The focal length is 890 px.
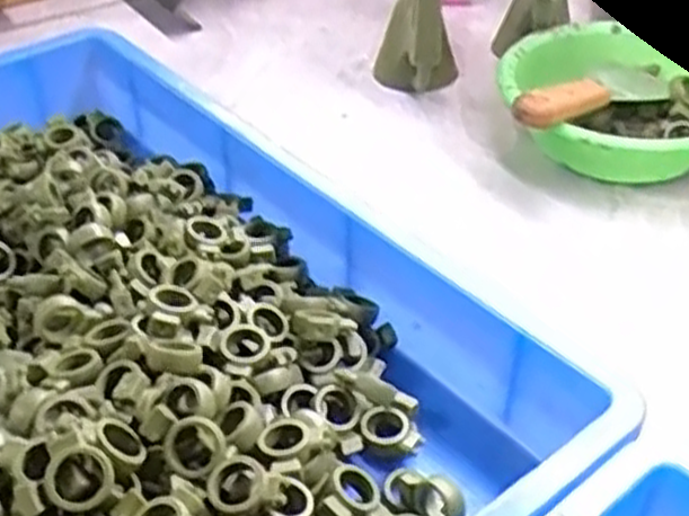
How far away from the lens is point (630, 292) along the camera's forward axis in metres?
0.622

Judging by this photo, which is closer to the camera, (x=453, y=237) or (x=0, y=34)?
(x=453, y=237)

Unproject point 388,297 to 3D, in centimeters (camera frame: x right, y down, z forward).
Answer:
(2.7, 2.4, 53.9)

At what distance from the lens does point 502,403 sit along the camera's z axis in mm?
487

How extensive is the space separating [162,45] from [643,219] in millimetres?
498

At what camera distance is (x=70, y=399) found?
417 mm

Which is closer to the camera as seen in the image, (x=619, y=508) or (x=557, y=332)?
(x=619, y=508)

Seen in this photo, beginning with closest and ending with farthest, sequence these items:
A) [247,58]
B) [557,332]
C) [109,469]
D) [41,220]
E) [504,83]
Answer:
[109,469], [41,220], [557,332], [504,83], [247,58]

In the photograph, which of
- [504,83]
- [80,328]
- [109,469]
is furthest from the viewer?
[504,83]

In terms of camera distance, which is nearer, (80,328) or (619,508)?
(619,508)

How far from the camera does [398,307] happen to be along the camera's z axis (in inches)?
21.02

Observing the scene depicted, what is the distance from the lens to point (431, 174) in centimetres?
68.6

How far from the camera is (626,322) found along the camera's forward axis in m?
0.619

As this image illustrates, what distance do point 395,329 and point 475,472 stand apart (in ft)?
0.342

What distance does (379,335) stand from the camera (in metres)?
0.541

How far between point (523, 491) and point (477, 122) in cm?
45.4

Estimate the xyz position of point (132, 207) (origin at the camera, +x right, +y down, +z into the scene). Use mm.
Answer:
(-136, -32, 571)

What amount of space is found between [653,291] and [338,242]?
231 millimetres

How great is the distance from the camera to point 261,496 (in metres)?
0.386

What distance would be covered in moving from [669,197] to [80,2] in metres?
0.639

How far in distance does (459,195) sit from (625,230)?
123 mm

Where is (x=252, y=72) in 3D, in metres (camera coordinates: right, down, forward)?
(-0.088, -0.177, 0.851)

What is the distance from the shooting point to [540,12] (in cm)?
76.1
